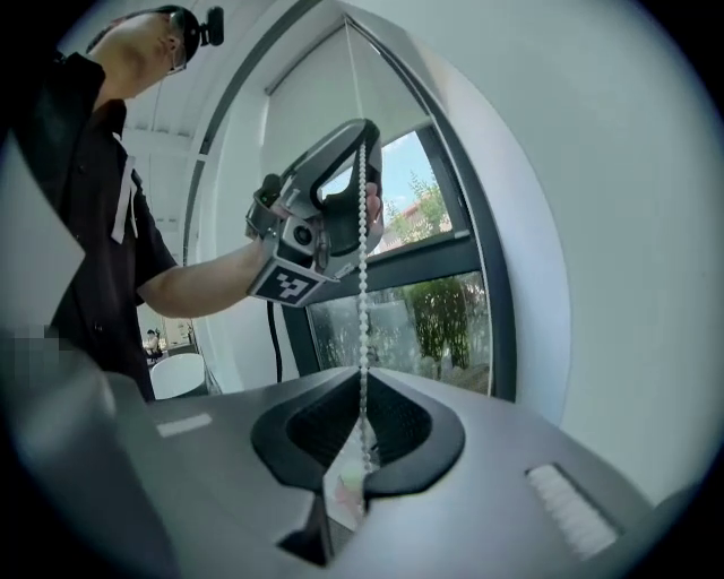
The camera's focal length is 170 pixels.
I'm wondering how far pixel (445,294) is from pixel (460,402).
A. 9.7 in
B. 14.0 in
B.

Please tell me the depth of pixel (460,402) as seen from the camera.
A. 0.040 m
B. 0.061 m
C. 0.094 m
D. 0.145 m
B.

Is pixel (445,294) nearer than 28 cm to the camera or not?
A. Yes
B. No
B.

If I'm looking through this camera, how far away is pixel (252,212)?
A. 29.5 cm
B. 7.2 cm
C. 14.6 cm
C.

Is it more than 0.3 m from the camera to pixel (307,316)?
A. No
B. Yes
B.

